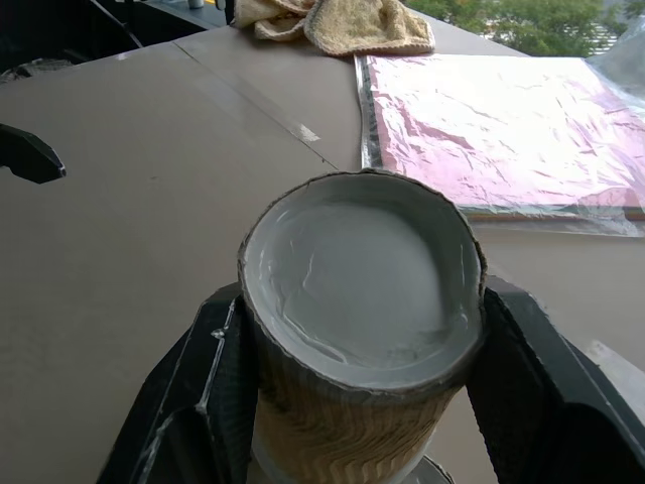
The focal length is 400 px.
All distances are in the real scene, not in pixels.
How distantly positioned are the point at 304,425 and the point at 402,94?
0.42 metres

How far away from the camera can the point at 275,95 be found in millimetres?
465

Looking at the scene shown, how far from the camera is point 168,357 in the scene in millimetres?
67

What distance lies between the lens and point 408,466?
0.10m

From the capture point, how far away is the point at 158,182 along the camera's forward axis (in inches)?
14.24

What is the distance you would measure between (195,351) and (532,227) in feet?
1.08

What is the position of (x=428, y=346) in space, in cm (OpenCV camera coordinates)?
(2.0, 1.9, 7.4)

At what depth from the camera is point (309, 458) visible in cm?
9.0

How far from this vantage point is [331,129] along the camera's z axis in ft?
1.37

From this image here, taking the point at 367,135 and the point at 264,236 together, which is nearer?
the point at 264,236

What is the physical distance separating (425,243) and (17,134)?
227 millimetres

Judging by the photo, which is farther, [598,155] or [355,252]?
[598,155]

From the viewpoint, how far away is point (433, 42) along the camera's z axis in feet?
1.72

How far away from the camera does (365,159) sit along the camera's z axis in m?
0.38

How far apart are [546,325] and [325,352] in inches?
1.53

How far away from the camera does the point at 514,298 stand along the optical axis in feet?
0.24

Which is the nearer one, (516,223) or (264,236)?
(264,236)

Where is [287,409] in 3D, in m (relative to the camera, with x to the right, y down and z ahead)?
(-0.007, 0.035, 0.082)

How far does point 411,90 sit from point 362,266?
41.7 centimetres

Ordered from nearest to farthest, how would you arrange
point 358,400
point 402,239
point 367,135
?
point 358,400 < point 402,239 < point 367,135

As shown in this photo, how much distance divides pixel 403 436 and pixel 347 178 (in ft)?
0.19

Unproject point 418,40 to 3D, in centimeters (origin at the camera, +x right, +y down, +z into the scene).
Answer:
(13.1, -26.9, 51.9)

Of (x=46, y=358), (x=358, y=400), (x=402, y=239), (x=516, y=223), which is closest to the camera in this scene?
(x=358, y=400)
